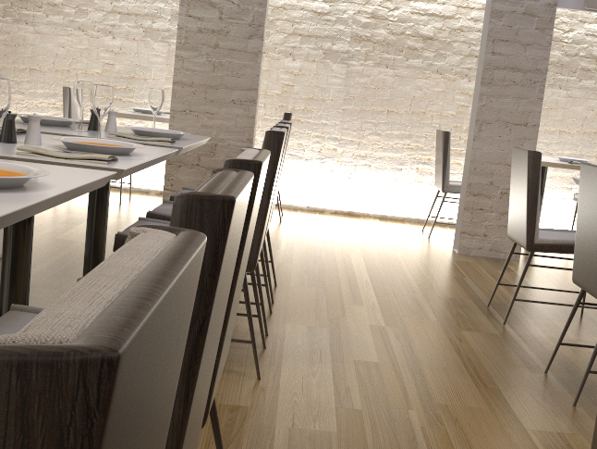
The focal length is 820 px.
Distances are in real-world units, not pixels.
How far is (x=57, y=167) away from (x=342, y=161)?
5413 millimetres

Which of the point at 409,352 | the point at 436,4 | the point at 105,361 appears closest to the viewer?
the point at 105,361

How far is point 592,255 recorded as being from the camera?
3.13 meters

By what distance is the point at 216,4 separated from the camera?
5.96 m

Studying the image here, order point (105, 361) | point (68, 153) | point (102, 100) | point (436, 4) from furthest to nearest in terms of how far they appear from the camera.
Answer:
1. point (436, 4)
2. point (102, 100)
3. point (68, 153)
4. point (105, 361)

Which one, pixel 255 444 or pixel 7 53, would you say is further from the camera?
pixel 7 53

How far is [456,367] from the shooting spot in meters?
3.39

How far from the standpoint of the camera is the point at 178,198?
0.94 meters

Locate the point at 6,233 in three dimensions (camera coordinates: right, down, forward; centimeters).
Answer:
(-103, 3, 296)

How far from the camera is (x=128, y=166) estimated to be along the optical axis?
2554 mm

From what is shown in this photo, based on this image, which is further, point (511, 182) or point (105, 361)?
point (511, 182)

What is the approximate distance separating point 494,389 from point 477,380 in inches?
4.2

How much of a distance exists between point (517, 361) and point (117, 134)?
6.64 feet

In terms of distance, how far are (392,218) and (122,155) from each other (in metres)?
5.04

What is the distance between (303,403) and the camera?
2.82 m

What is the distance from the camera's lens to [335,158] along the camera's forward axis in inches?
299

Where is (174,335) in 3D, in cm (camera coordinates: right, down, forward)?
(-9, 8, 60)

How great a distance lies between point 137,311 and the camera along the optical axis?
44 centimetres

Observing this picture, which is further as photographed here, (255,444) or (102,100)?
(102,100)

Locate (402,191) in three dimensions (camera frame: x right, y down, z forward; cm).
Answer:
(98, -31, 764)

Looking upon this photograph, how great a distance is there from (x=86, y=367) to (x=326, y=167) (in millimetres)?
7283

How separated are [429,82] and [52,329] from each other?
7.34 metres

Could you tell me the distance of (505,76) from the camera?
6.00 meters
